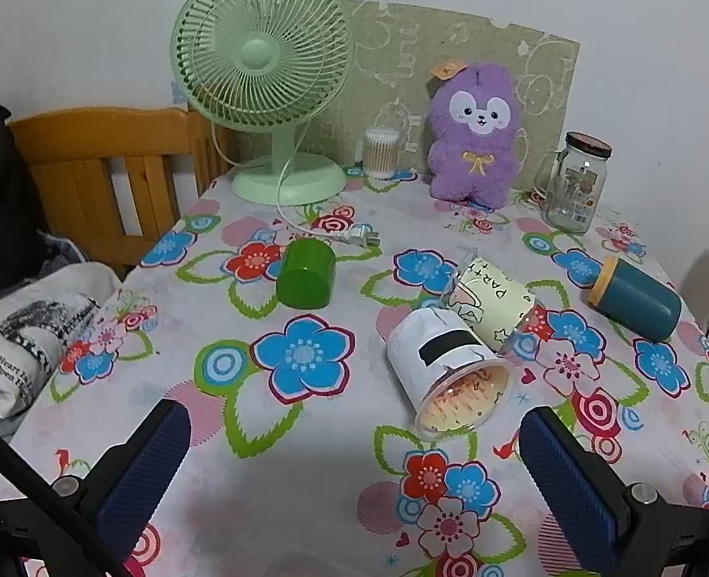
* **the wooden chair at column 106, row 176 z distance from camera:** 69 centimeters.
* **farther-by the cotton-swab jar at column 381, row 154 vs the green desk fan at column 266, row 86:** 20 centimeters.
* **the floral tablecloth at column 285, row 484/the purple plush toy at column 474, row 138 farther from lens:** The purple plush toy.
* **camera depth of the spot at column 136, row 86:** 59 centimeters.
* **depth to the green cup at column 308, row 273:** 34 centimeters.
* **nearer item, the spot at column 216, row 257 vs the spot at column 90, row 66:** The spot at column 216, row 257.
